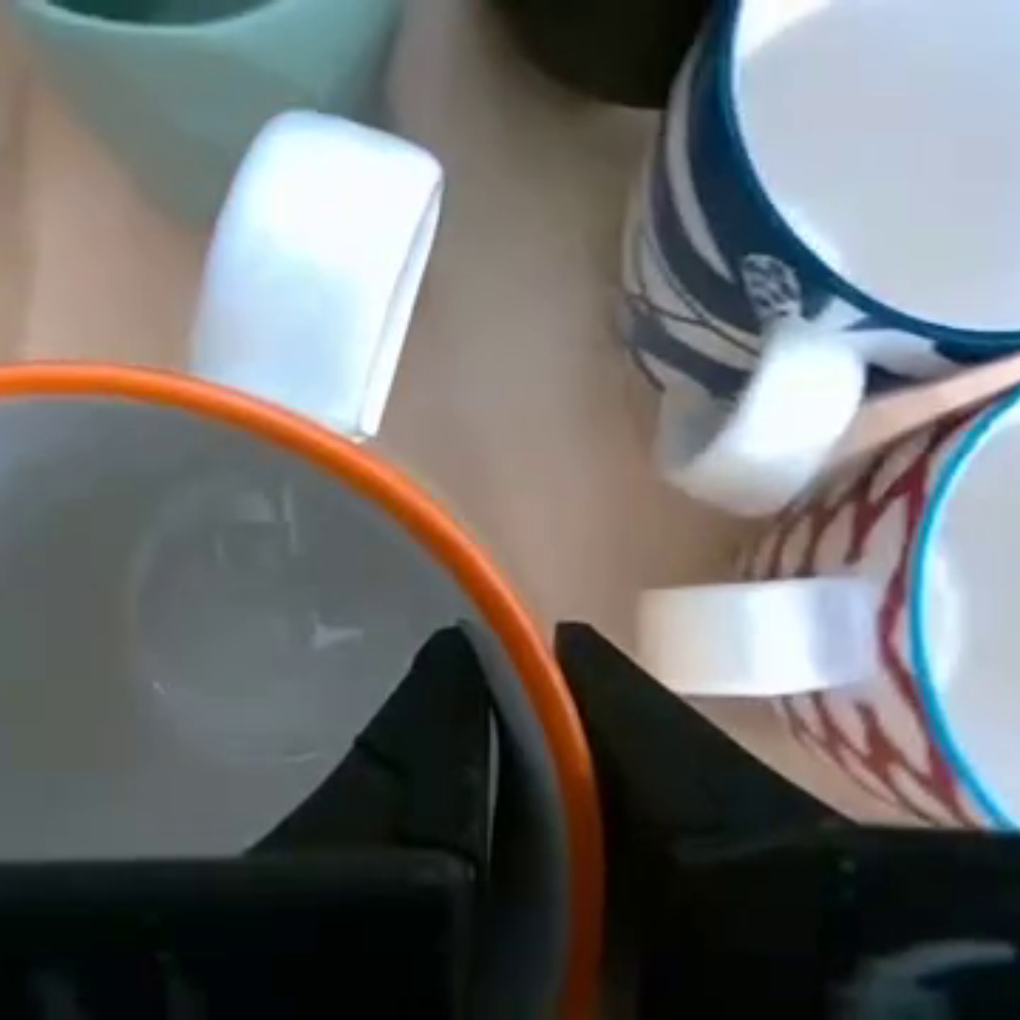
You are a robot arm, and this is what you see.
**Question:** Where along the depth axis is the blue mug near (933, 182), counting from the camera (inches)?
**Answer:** 5.9 in from the camera.

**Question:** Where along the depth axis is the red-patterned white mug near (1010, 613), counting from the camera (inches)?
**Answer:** 5.5 in from the camera.

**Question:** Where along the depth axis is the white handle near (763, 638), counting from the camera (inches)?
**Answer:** 5.6 in from the camera.

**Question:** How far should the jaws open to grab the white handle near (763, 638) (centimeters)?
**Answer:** roughly 1.8 cm

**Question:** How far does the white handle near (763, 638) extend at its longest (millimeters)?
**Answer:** Maybe 37 mm.

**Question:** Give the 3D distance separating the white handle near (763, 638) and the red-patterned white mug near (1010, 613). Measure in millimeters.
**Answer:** My estimate is 37 mm.

